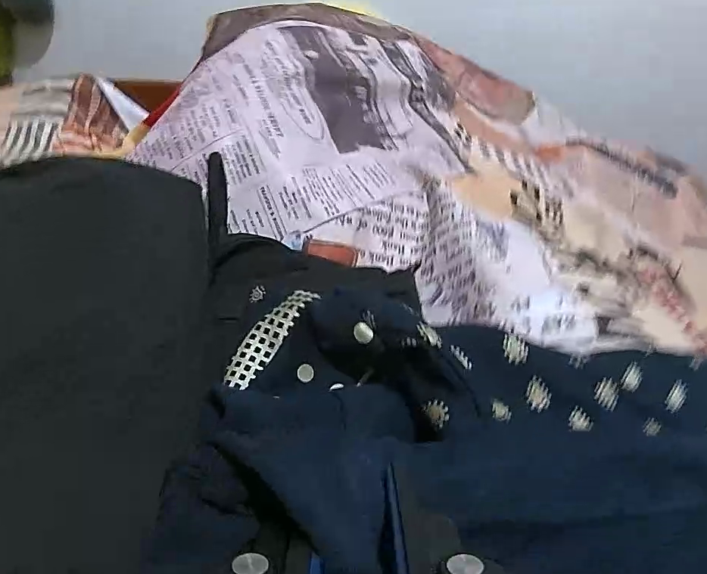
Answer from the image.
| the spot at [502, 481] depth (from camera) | 123mm |
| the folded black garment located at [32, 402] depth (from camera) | 135mm |
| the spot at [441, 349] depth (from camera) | 161mm |
